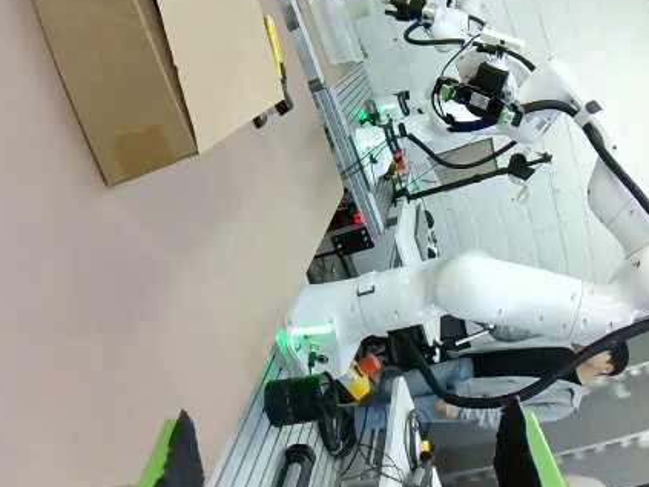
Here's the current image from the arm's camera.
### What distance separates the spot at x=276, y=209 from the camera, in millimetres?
738 millimetres

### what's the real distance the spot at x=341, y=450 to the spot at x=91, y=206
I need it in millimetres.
878 millimetres

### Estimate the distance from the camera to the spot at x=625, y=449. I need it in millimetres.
2773 millimetres

